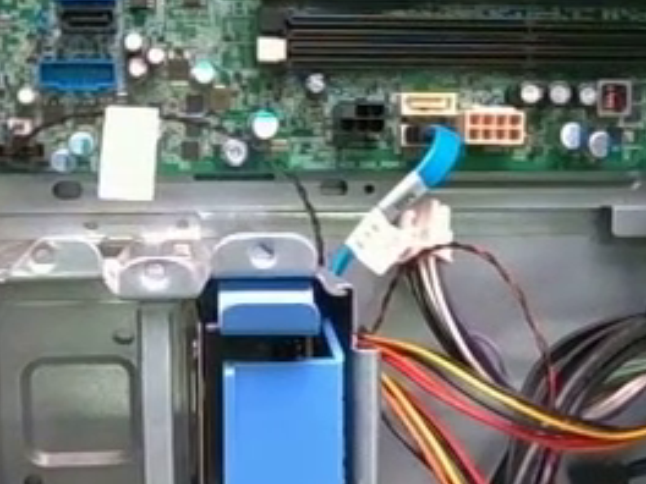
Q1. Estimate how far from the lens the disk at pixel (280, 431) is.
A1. 16.5 centimeters

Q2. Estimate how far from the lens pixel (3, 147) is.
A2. 27.8 centimeters

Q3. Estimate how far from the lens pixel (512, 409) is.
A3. 25.3 centimeters

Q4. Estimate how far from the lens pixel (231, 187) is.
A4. 30.7 centimeters

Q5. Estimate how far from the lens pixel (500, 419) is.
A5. 25.3 centimeters

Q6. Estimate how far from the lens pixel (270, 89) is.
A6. 29.9 centimeters

